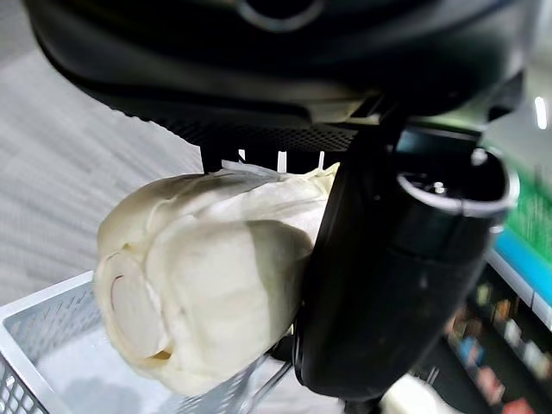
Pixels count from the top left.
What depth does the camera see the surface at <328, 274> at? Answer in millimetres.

67 mm

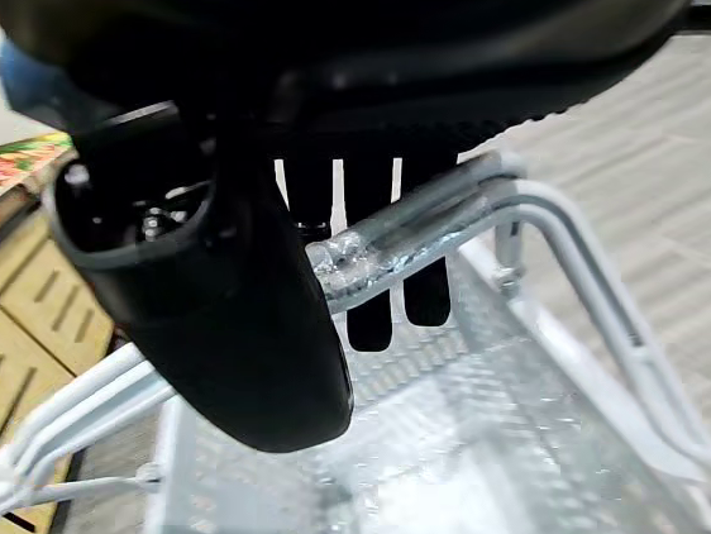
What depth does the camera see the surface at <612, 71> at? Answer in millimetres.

58 mm

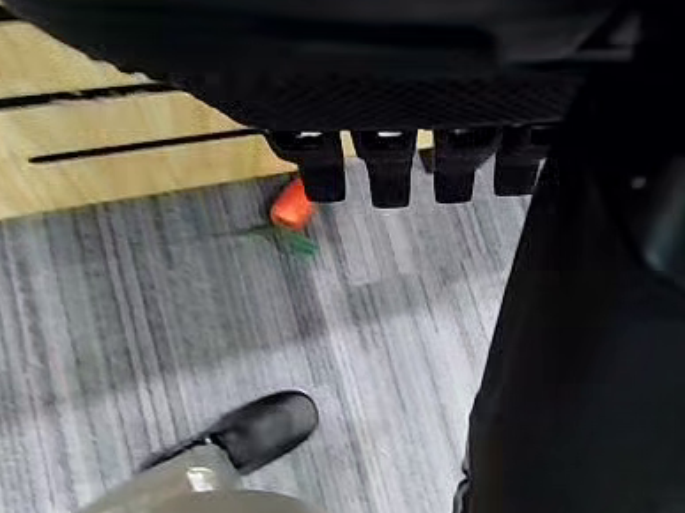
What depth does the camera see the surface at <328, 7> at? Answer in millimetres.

51 mm

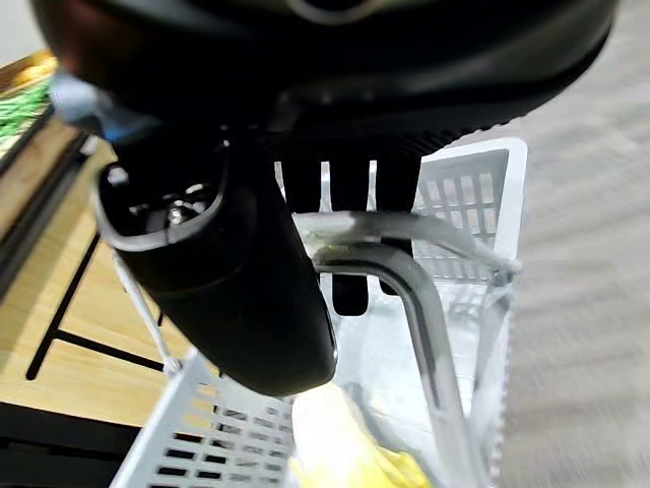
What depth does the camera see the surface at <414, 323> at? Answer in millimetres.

112 mm

